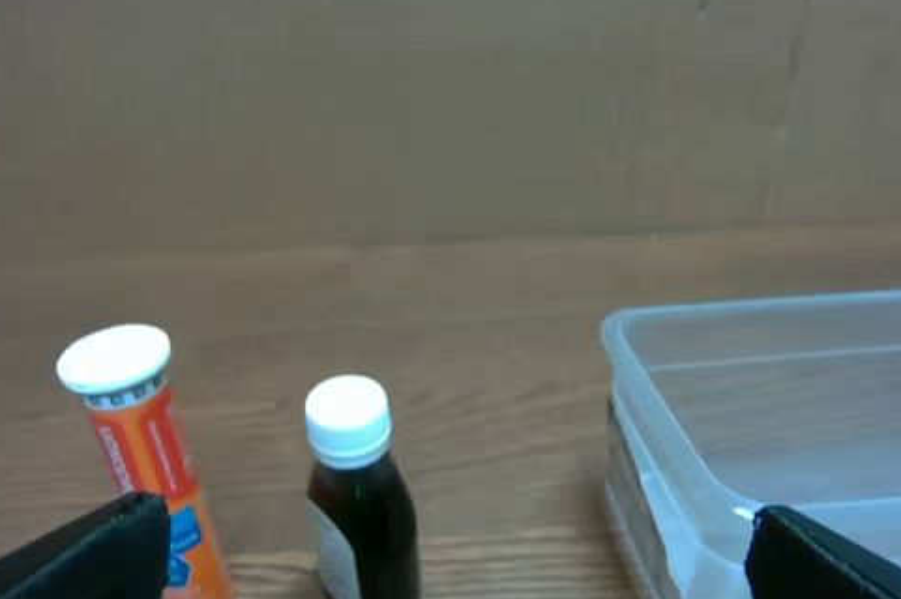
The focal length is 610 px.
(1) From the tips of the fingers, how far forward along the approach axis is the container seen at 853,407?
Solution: 0.210 m
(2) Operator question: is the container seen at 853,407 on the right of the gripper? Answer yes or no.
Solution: Yes
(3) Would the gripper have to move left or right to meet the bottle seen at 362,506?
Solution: Left
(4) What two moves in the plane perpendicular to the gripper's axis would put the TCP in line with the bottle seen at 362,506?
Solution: Left by 0.034 m, then down by 0.087 m
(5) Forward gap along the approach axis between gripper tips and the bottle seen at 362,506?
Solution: 0.096 m
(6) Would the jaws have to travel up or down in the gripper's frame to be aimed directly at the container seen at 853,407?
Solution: Down
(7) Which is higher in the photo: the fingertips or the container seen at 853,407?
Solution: The container seen at 853,407
